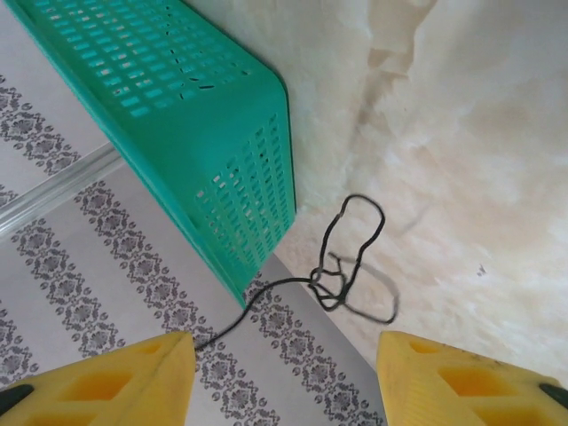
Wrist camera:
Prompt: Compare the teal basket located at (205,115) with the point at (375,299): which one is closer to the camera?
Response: The teal basket located at (205,115).

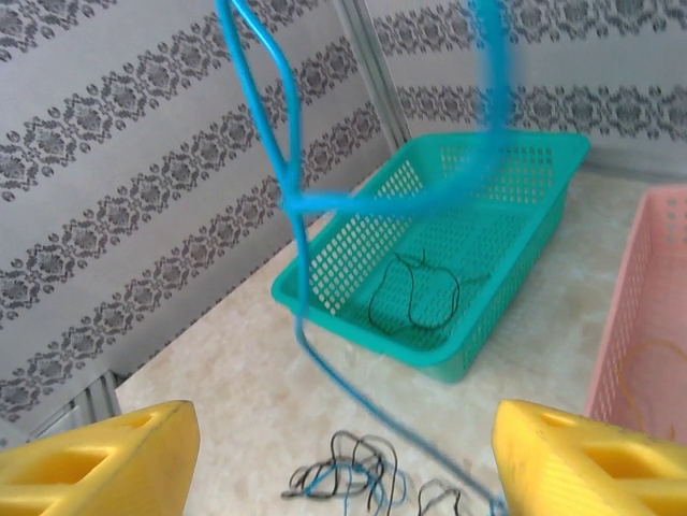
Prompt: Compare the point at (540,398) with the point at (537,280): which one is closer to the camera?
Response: The point at (540,398).

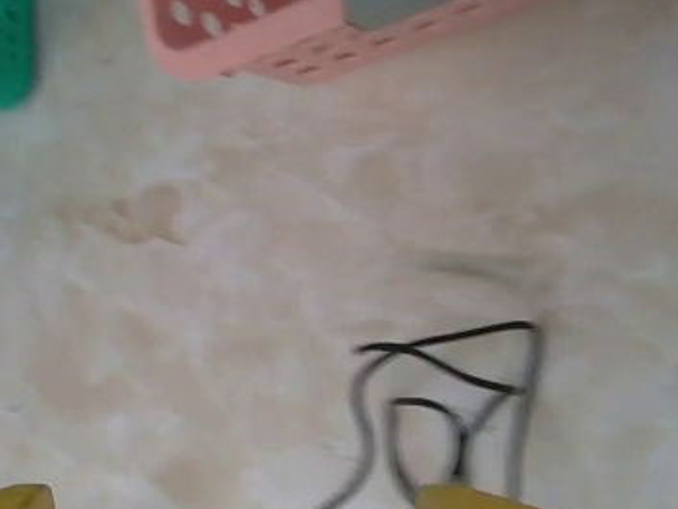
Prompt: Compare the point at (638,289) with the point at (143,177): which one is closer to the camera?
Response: The point at (638,289).

